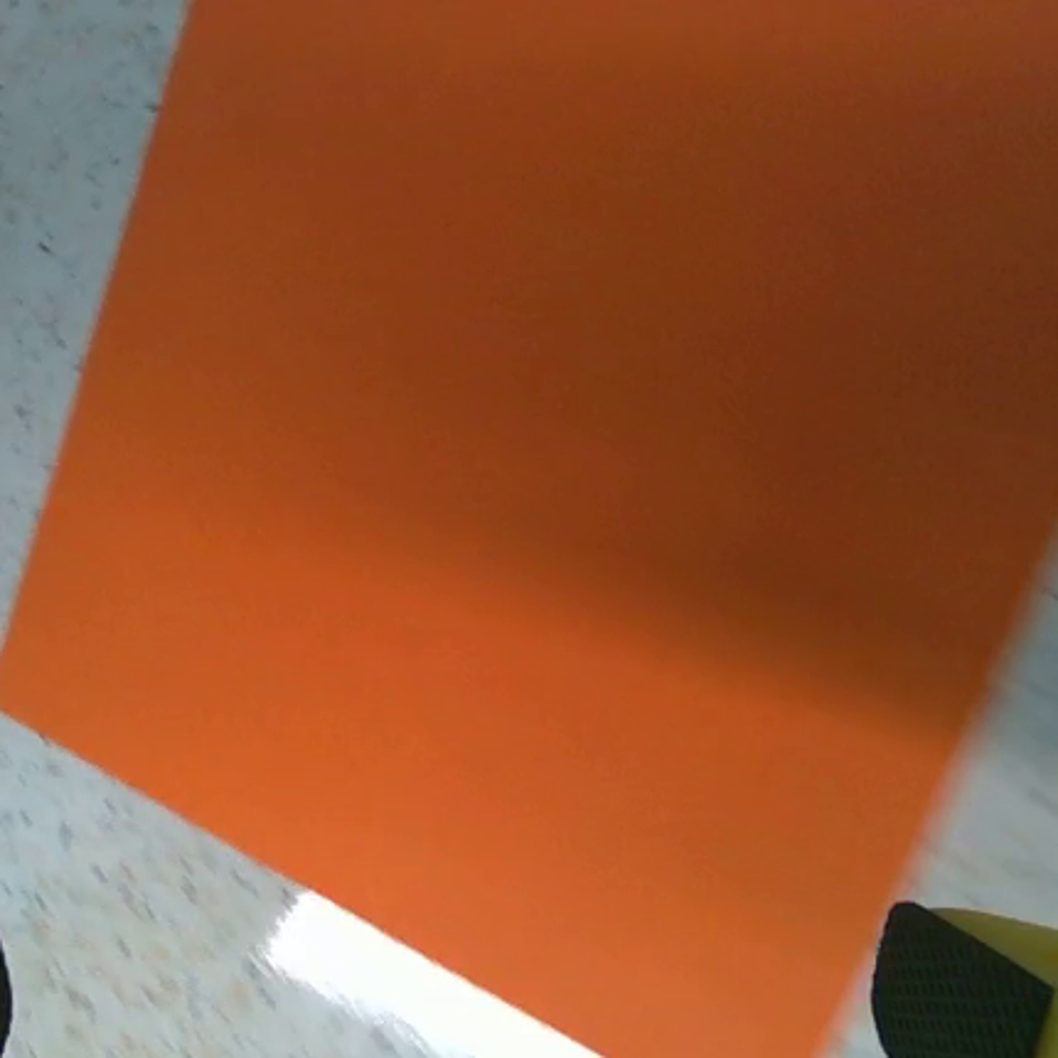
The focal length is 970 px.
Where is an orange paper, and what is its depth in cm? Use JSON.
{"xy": [596, 394], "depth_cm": 17.0}
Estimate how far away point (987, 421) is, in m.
0.146
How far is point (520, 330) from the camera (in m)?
0.175
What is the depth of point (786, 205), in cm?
15.7
